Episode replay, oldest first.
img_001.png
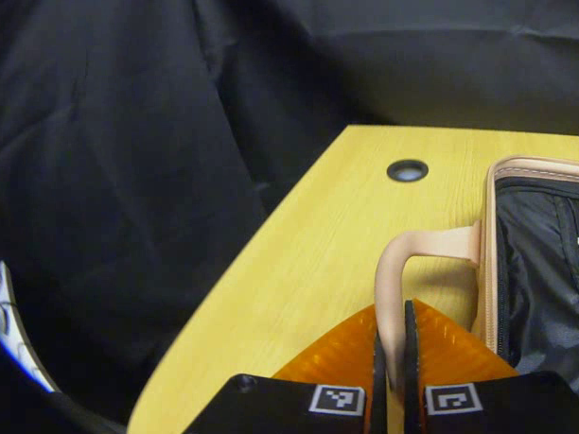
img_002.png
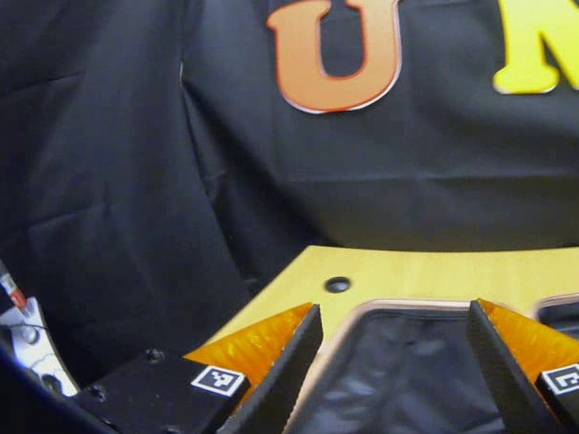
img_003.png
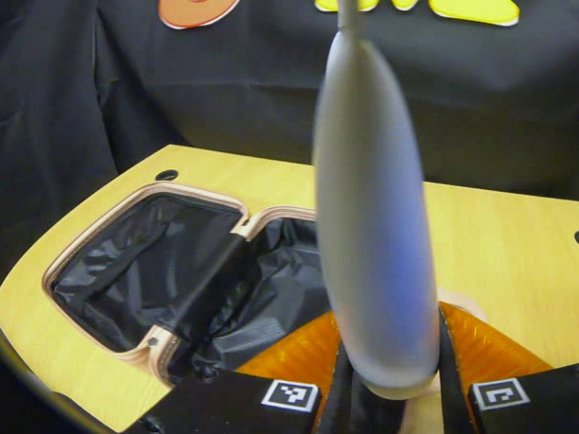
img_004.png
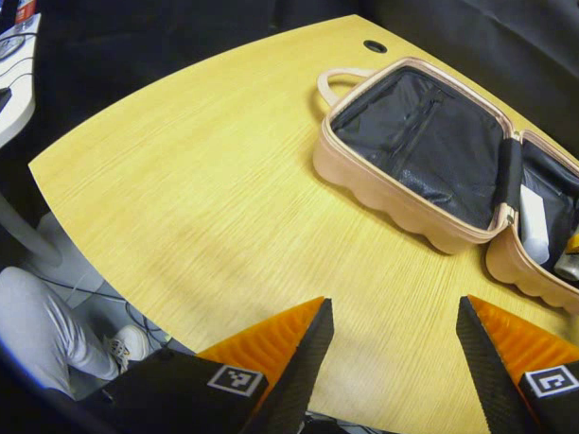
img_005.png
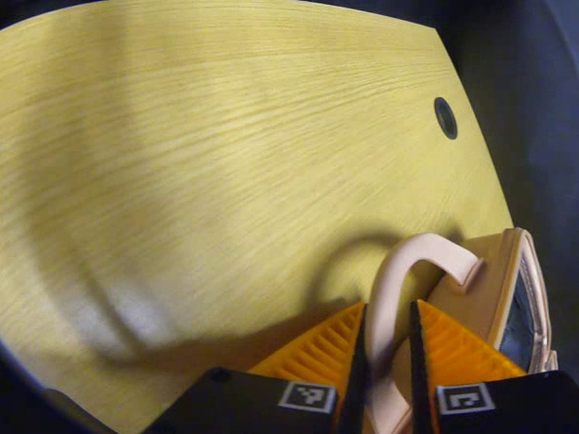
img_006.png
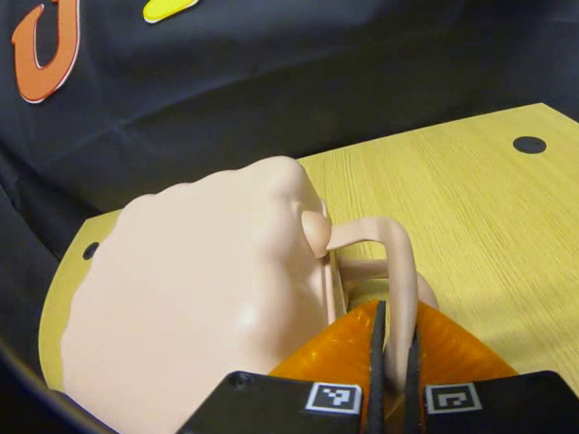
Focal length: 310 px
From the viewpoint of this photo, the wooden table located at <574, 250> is 18.6 cm away.
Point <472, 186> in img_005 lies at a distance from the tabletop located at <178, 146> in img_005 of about 29.8 cm.
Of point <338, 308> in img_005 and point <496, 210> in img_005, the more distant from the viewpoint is point <496, 210> in img_005.
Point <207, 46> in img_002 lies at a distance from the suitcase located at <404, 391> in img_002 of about 79.8 cm.
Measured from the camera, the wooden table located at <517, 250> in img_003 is 33.2 cm away.
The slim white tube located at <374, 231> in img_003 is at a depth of 7.4 cm.
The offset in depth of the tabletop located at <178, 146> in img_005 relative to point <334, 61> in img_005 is -5.6 cm.
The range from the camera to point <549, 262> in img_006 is 19.4 cm.
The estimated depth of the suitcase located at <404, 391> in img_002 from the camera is 24.1 cm.
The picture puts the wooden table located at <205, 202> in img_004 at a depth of 26.5 cm.
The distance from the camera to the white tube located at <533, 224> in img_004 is 28.8 cm.
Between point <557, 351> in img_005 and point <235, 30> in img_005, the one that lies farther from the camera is point <557, 351> in img_005.
